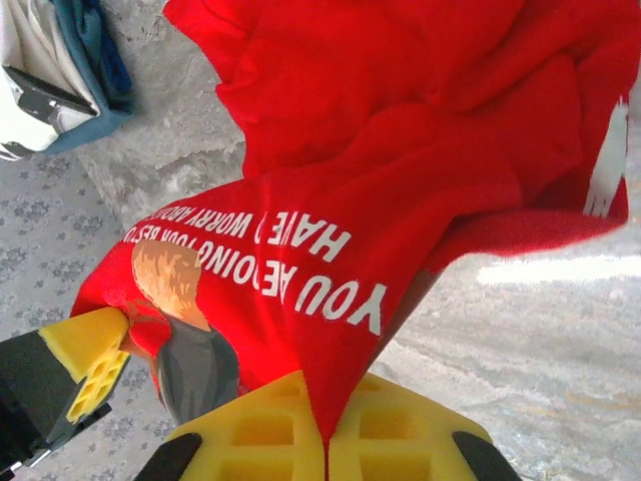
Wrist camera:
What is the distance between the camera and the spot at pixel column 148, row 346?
The spot at pixel column 148, row 346 sits about 0.185m away.

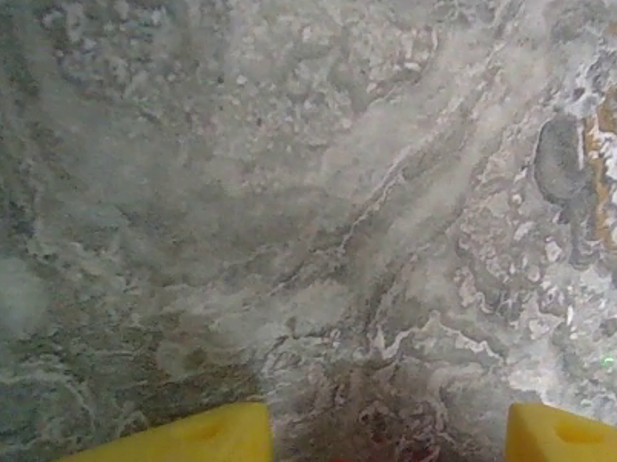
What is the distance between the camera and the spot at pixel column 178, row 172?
The spot at pixel column 178, row 172 sits about 0.081m away.

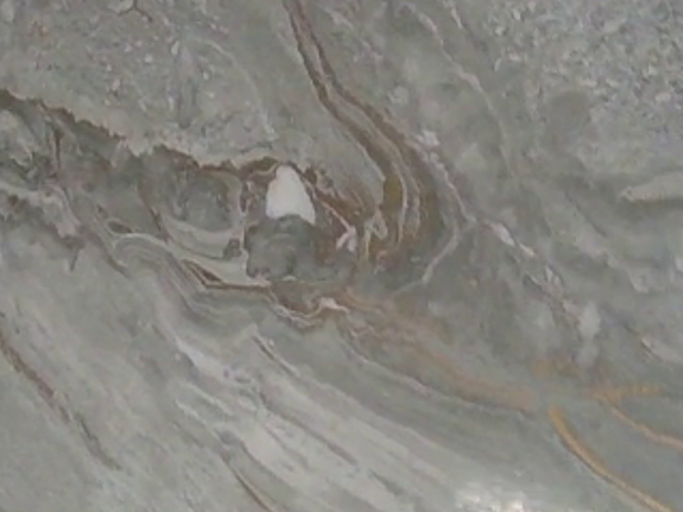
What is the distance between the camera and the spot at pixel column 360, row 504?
The spot at pixel column 360, row 504 sits about 0.273m away.

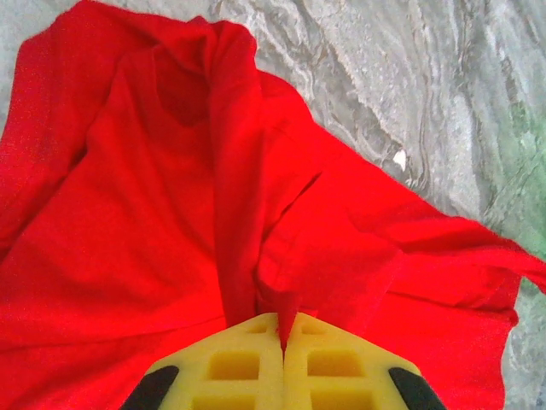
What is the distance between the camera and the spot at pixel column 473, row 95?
The spot at pixel column 473, row 95 sits about 0.398m away.

